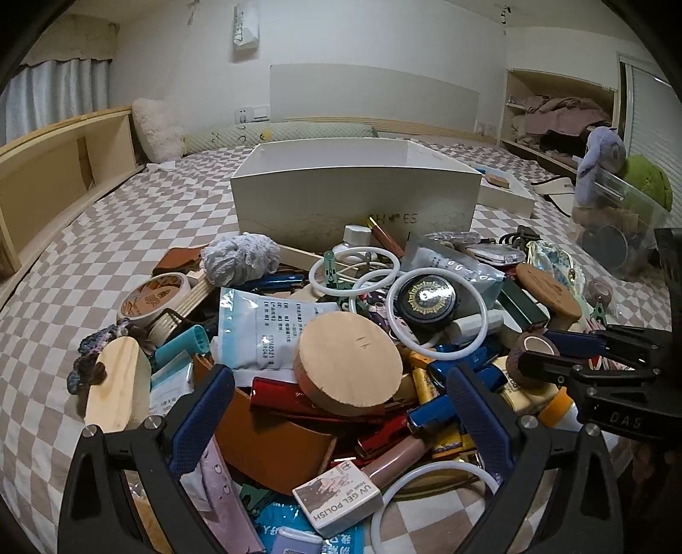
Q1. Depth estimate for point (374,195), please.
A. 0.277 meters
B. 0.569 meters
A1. A. 0.277 meters

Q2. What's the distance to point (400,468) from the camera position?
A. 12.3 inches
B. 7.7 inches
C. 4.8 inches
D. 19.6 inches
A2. C. 4.8 inches

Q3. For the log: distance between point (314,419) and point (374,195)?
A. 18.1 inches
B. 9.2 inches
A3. B. 9.2 inches

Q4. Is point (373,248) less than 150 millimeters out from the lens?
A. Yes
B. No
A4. B. No

